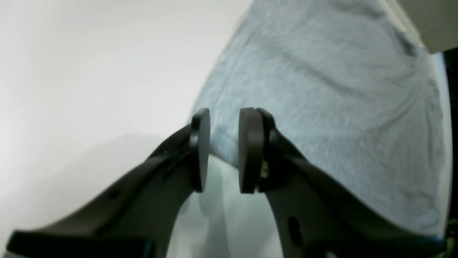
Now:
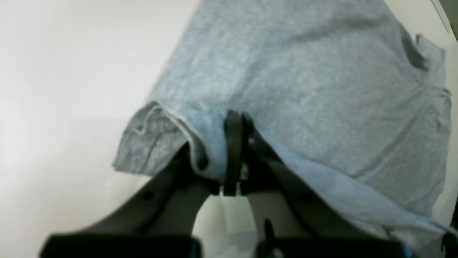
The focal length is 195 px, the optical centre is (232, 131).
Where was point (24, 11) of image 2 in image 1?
out of view
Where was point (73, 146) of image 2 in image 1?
[37, 65]
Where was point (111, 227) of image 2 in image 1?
on the gripper
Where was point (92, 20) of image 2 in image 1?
out of view
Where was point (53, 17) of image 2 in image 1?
out of view
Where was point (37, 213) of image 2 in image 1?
out of view
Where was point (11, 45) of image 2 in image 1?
out of view
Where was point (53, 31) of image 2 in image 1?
out of view
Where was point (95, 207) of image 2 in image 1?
[54, 147]
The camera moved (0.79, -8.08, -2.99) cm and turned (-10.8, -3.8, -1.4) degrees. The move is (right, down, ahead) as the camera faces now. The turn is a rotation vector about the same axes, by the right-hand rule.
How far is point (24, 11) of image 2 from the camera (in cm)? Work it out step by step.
Same point in image 1: out of view, so can't triangulate
Depth ≈ 13.4 cm
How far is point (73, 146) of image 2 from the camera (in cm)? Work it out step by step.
Same point in image 1: (37, 65)
Lens distortion: small
Without the rotation = (37, 65) rotated by (10.8, 3.8, 1.4) degrees = (48, 22)
Shift in y = 22 − 146 = -124 px
Pixels from centre = 22 − 131 = -109 px
Depth = (focal length × move down − pixels from centre × move ahead) / shift = (195 × (-8.08) − (-109) × (-2.99)) / (-124) = (-1575.6 − 325.91) / (-124) = -1901.51 / (-124) = 15.3 cm
